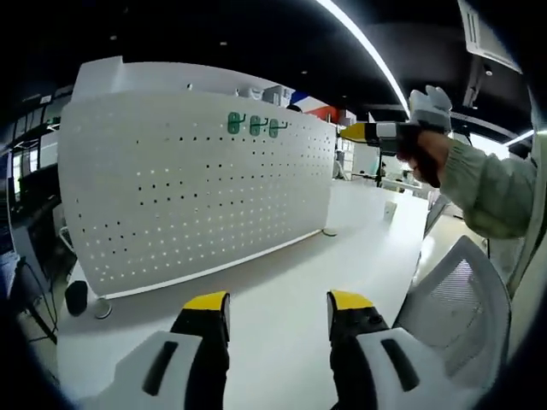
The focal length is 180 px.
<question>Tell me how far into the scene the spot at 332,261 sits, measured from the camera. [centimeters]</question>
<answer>44.5 centimeters</answer>
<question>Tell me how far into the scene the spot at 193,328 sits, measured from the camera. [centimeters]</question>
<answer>6.2 centimeters</answer>
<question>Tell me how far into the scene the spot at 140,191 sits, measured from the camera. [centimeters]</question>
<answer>23.6 centimeters</answer>
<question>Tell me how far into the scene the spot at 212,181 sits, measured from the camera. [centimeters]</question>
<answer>32.3 centimeters</answer>
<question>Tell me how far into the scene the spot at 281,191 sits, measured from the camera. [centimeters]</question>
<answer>45.0 centimeters</answer>
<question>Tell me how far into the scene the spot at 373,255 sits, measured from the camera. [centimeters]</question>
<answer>46.7 centimeters</answer>
